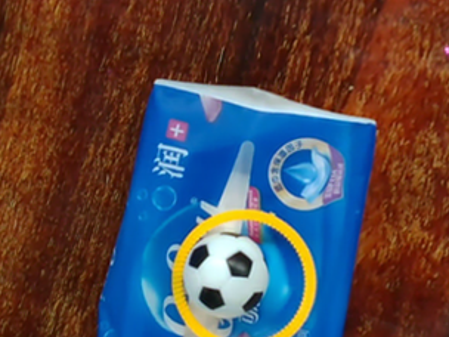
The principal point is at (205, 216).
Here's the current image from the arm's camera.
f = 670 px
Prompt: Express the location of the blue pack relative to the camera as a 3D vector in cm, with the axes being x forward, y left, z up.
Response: 27.7, -1.6, 2.8

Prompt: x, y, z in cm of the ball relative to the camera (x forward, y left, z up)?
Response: 26.2, -0.8, -2.0

